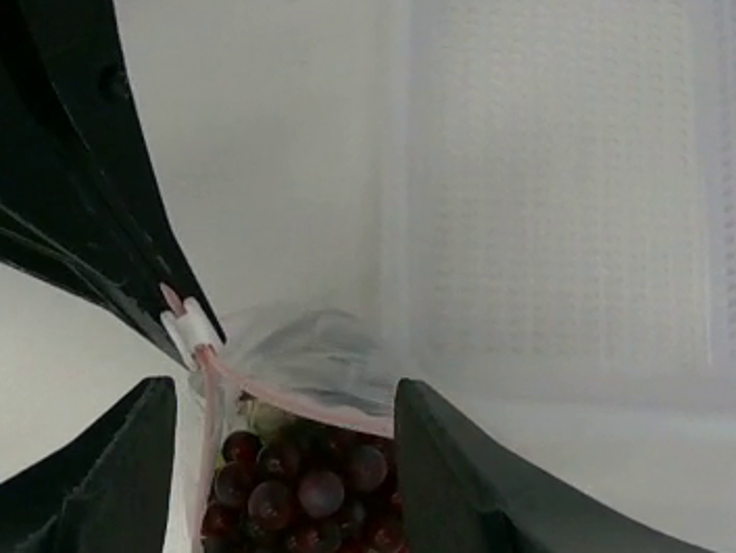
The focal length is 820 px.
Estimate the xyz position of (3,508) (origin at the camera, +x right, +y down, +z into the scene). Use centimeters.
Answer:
(-3.9, 2.5, 8.3)

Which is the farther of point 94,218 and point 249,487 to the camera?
point 249,487

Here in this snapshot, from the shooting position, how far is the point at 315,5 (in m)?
0.549

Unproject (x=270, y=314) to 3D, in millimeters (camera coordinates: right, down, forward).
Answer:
(-62, 23, 507)

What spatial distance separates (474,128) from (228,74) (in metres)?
0.166

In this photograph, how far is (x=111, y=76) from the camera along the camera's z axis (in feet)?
0.544

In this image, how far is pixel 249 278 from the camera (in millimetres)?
512

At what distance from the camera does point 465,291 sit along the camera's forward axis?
52.9cm

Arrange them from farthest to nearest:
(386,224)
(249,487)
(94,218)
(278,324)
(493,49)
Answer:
(493,49)
(278,324)
(386,224)
(249,487)
(94,218)

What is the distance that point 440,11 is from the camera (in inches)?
21.85

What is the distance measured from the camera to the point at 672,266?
549mm

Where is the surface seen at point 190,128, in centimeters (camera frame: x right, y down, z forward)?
(-11.5, -9.6, 52.3)

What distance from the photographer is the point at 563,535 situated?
3.12 inches

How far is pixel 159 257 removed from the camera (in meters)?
0.190

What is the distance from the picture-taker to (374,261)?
0.525 metres

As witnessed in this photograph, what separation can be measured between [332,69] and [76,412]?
0.901 ft

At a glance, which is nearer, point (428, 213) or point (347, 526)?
point (347, 526)

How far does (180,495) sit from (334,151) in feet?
0.780

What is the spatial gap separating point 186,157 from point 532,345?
0.251 meters

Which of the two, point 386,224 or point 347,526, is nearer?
point 347,526

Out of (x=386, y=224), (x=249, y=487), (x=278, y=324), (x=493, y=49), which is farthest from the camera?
(x=493, y=49)

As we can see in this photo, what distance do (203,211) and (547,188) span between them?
8.82 inches

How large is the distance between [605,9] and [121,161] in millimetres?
479
